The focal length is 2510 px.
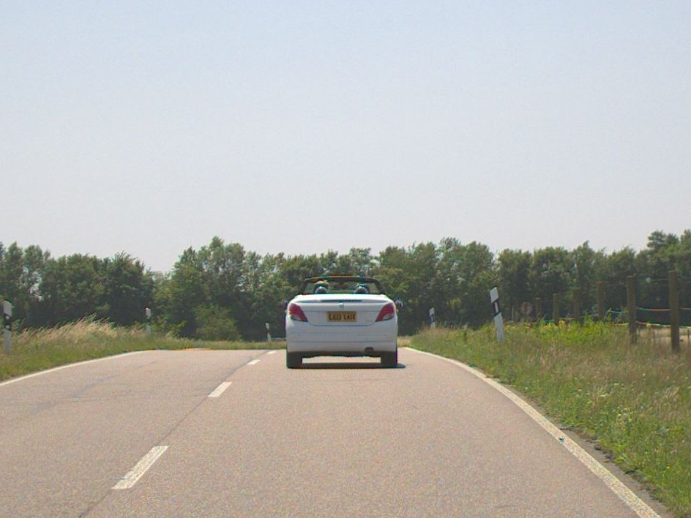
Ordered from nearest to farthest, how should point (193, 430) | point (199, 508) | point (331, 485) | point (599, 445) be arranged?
point (199, 508), point (331, 485), point (599, 445), point (193, 430)

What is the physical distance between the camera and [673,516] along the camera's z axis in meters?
14.1

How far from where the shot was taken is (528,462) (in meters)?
17.7

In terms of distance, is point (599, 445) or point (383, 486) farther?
point (599, 445)

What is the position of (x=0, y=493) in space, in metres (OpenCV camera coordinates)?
(-2.15, 1.45, 15.64)

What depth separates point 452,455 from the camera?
59.7 ft

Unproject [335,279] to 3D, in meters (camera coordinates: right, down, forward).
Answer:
(-0.15, 0.31, 37.23)

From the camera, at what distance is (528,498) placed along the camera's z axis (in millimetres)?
15100

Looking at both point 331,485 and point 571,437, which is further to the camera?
point 571,437

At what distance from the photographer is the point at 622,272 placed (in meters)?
44.3

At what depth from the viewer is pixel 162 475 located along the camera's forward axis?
662 inches

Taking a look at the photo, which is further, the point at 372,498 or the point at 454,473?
the point at 454,473

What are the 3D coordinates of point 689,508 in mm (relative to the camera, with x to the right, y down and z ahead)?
(1985, 1425, 14426)

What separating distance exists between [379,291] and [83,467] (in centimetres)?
1930

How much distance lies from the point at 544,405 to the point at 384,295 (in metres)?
12.4

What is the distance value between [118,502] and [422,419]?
7572mm

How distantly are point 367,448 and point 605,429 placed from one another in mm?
2641

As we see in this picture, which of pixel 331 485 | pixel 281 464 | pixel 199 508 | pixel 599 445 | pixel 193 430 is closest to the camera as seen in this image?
pixel 199 508

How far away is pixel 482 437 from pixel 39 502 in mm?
5654

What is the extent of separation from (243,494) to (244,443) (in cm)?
422

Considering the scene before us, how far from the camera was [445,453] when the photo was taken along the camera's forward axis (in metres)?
18.6

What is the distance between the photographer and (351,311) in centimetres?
3635

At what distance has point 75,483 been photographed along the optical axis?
52.9 ft
